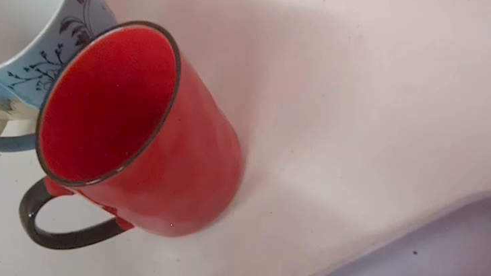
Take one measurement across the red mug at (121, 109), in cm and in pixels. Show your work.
Physical span: about 10.1 cm
Opposite edges: (112, 29), (136, 225)
Apparent span = sqrt((136 - 112)^2 + (225 - 29)^2) = 197 px
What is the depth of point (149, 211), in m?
0.238
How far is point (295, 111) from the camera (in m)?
0.274
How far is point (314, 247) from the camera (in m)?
0.236
